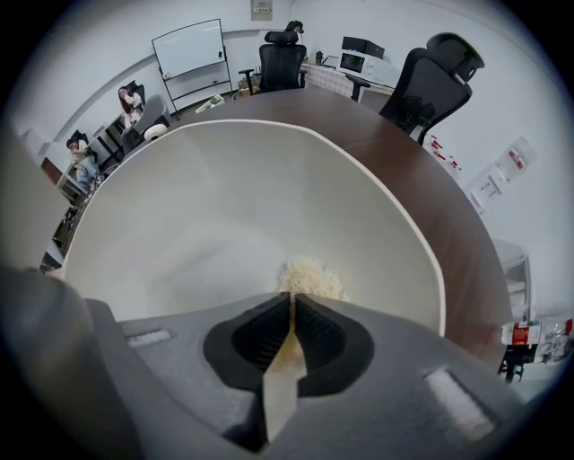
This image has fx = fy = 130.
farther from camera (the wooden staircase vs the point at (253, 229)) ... Not found
